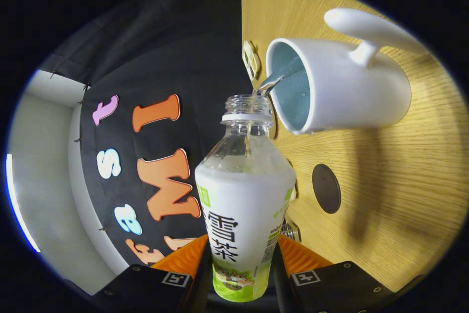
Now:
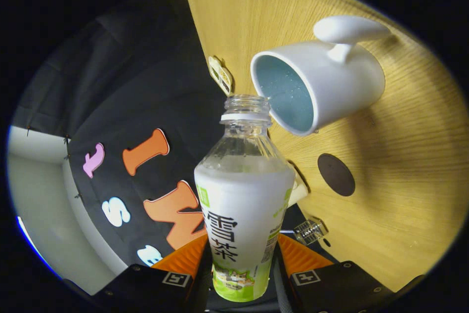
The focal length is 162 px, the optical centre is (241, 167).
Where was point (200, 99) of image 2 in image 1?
[227, 76]
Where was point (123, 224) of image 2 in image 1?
[111, 177]
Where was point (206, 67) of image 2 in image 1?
[239, 50]
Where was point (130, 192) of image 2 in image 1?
[128, 147]
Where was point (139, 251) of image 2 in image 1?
[116, 209]
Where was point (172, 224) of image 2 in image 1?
[158, 189]
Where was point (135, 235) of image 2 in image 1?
[118, 191]
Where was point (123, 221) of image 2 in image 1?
[112, 174]
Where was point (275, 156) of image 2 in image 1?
moved
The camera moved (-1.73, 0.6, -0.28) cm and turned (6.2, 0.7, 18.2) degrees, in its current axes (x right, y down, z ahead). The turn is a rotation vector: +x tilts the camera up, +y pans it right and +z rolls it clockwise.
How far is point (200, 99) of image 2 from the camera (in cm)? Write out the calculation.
Match in image 1: (227, 76)
Lens distortion: too large to triangulate
Depth by eye ≈ 70.9 cm
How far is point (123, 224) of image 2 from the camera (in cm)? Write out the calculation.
Match in image 1: (111, 177)
Lens distortion: too large to triangulate
Depth by eye ≈ 70.7 cm
